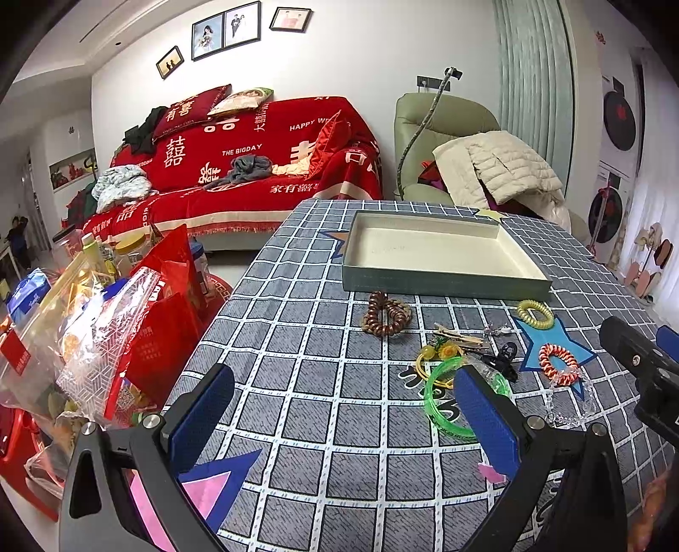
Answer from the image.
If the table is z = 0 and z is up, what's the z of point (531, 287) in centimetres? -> 2.3
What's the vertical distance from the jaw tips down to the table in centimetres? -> 8.4
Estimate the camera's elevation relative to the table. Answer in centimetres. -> 18.8
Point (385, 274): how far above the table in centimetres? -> 2.7
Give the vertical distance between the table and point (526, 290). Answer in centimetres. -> 1.8
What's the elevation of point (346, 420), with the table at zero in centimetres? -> 0.0
